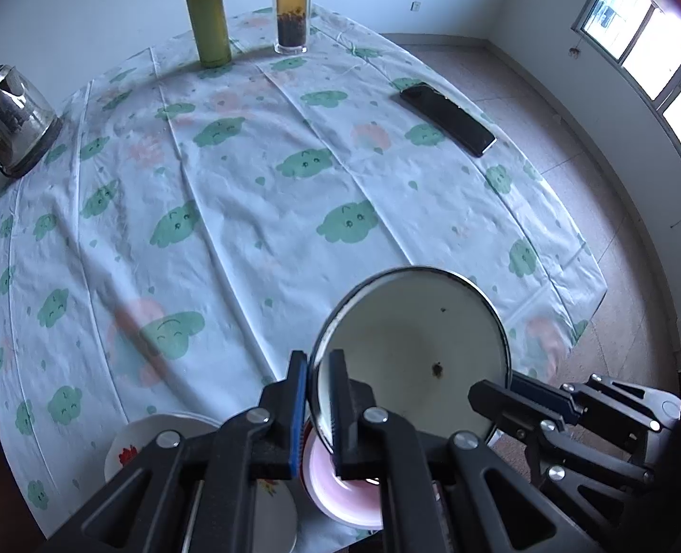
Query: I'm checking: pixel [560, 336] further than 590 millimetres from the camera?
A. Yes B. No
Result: B.
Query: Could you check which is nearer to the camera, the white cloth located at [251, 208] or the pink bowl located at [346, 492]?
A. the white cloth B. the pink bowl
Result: B.
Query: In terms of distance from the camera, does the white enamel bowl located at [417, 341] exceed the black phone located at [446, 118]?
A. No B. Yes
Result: A.
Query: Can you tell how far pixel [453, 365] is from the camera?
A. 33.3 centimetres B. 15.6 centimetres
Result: B.
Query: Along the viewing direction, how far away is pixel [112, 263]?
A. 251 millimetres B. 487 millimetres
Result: A.
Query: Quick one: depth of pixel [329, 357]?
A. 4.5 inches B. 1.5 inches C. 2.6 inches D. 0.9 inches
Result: A.
